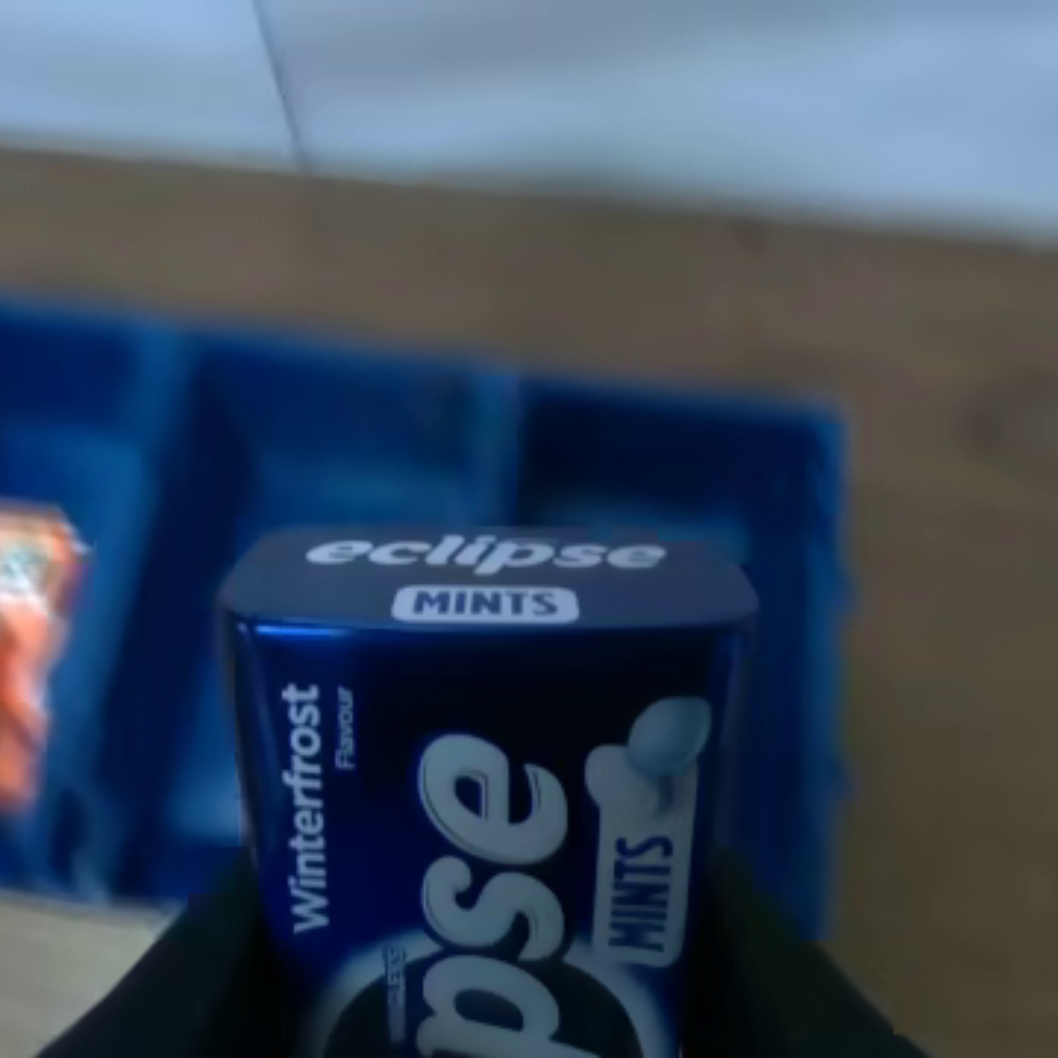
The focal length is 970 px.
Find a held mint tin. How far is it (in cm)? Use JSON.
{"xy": [489, 765], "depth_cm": 6.7}
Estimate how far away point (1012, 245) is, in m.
0.402
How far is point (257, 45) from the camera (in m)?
0.333
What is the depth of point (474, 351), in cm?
38.0
